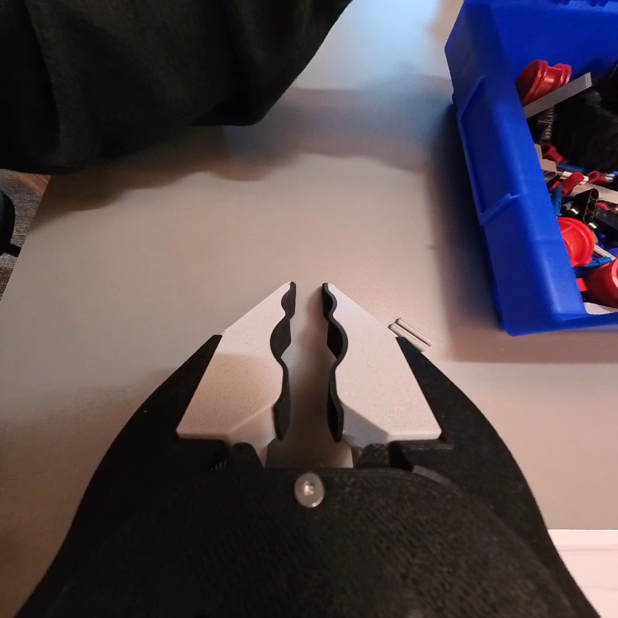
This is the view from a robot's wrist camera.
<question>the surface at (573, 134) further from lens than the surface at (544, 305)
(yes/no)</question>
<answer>yes</answer>
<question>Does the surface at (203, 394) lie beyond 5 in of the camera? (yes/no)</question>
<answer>no</answer>
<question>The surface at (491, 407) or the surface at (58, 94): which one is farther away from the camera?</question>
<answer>the surface at (491, 407)</answer>
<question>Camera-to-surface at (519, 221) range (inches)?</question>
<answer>~4.7 in</answer>
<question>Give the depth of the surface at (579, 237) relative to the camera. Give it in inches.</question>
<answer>~5.4 in</answer>
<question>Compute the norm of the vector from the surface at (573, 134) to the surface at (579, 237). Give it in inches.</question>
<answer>~3.3 in</answer>
